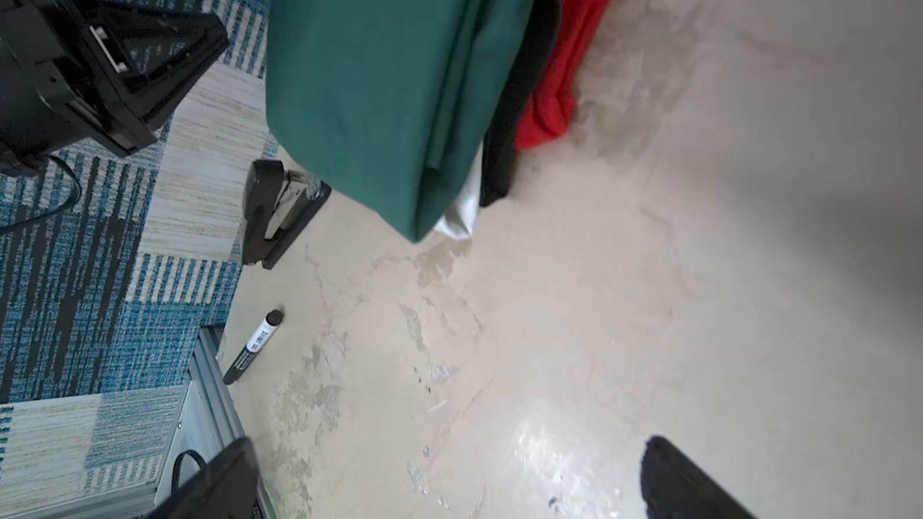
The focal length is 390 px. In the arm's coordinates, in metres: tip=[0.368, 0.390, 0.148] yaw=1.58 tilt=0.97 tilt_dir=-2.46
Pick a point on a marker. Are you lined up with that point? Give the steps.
Marker: at (250, 350)
Where the gripper would land if lowered straight down: (627, 398)
Gap right in the picture ~ -0.408 m
Gap up in the picture ~ 0.015 m
Picture right, in the arm's axes = (cos(yaw), sin(yaw)) = (cos(1.58), sin(1.58)) = (-0.009, 1.000)
Picture up, in the arm's axes = (-sin(yaw), cos(yaw)) = (-1.000, -0.009)
Move = gap right * picture right + gap up * picture up = -0.408 * (-0.009, 1.000) + 0.015 * (-1.000, -0.009) = (-0.011, -0.408) m
Target = tip + move = (0.368, 0.390) + (-0.011, -0.408) = (0.357, -0.018) m
Length of the move = sqrt((-0.011)**2 + (-0.408)**2) = 0.408 m
Lined up (within 0.02 m)? 0.408 >= 0.02, so no
